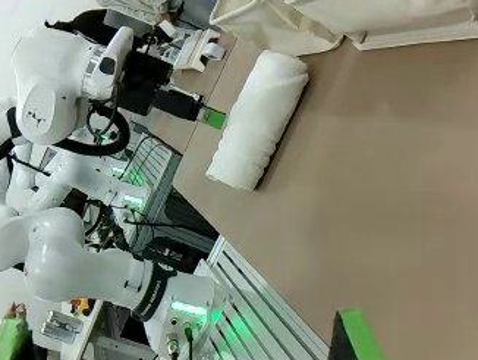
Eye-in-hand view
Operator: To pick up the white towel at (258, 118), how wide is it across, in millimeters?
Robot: approx. 83 millimeters
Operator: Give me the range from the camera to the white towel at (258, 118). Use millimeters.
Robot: approx. 738 millimeters
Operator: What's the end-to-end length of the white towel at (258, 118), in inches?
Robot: approx. 8.1 inches
